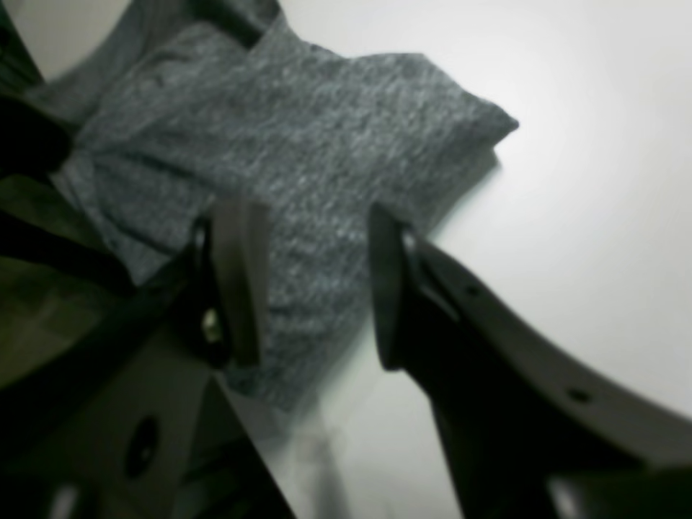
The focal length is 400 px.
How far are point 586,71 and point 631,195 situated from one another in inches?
2.81

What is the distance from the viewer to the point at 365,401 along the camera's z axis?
0.608 feet

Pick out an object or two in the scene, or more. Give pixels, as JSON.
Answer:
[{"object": "t-shirt", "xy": [287, 144]}]

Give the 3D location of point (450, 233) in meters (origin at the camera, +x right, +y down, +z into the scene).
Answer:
(0.052, -0.013, 0.200)

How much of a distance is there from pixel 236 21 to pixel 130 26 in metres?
0.090

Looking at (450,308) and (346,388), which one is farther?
(346,388)

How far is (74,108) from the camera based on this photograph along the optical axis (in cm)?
27.9

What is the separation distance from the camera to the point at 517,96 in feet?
0.701

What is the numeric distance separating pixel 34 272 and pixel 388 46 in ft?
5.407

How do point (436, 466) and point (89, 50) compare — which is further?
point (89, 50)

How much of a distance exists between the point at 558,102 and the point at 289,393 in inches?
7.79

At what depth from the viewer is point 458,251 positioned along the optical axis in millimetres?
197

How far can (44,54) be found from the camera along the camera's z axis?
298 mm

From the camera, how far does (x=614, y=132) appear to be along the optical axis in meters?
0.199

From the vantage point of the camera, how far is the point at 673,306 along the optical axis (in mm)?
174

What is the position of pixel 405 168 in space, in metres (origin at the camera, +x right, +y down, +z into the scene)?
(0.029, -0.045, 0.199)

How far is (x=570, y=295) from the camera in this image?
0.182 meters

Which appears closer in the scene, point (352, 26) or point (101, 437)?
point (101, 437)
